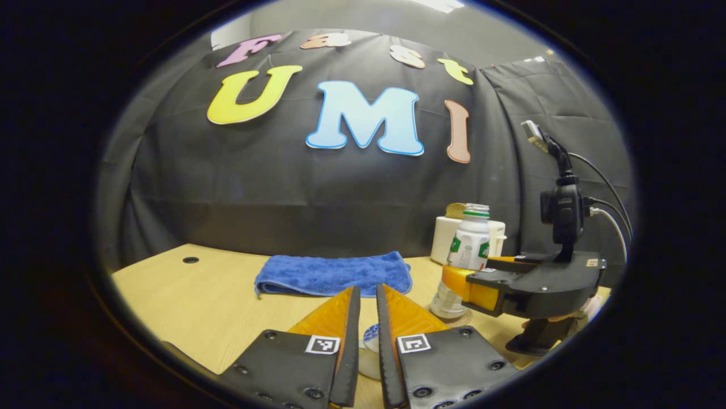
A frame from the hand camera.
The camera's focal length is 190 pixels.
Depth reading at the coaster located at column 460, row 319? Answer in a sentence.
Along the camera's viewing axis, the coaster located at column 460, row 319 is 23 centimeters out.
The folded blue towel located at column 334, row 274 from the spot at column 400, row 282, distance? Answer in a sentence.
The folded blue towel located at column 334, row 274 and the spot at column 400, row 282 sit about 16 centimeters from each other.
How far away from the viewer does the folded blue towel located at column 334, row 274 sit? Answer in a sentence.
From the viewpoint of this photo, the folded blue towel located at column 334, row 274 is 41 centimeters away.
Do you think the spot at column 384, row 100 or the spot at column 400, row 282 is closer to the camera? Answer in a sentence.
Between the spot at column 384, row 100 and the spot at column 400, row 282, the one more in the foreground is the spot at column 400, row 282.
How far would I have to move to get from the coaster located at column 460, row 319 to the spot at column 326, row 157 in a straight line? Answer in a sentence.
The direct distance between the coaster located at column 460, row 319 and the spot at column 326, row 157 works out to 60 centimeters.
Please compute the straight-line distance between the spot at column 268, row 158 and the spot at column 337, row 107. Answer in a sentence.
Going straight from the spot at column 268, row 158 to the spot at column 337, row 107 covers 31 centimeters.
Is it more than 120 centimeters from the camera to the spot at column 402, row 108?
no
